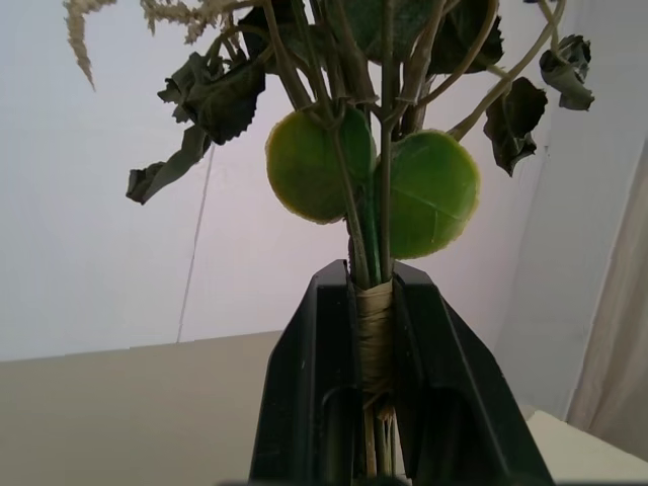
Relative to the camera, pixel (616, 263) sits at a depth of 105 cm.
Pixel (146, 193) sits 12 cm from the camera.
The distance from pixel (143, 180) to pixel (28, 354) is 49 cm.
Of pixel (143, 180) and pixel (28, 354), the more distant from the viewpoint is pixel (28, 354).
